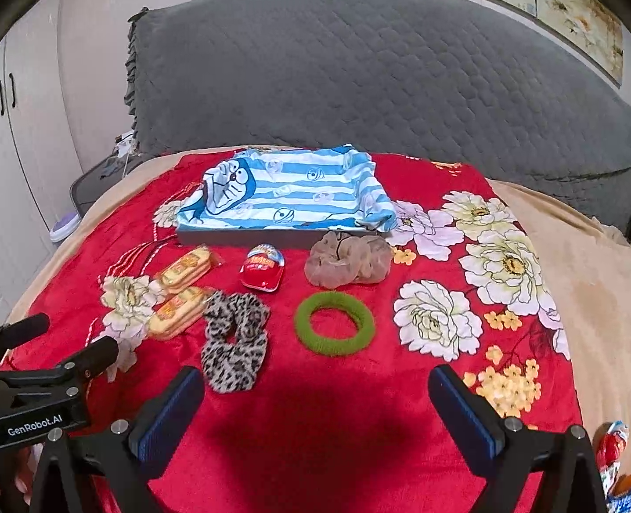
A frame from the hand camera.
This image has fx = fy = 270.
the spot at pixel column 414, row 262 distance to camera: 336 millimetres
the spot at pixel column 255, row 135 depth estimate: 740 millimetres
the spot at pixel column 198, row 245 range from camera: 391 millimetres
more distant of the spot at pixel column 410, row 230 / the spot at pixel column 427, row 323: the spot at pixel column 410, row 230
estimated depth of the spot at pixel column 402, row 420: 194 millimetres
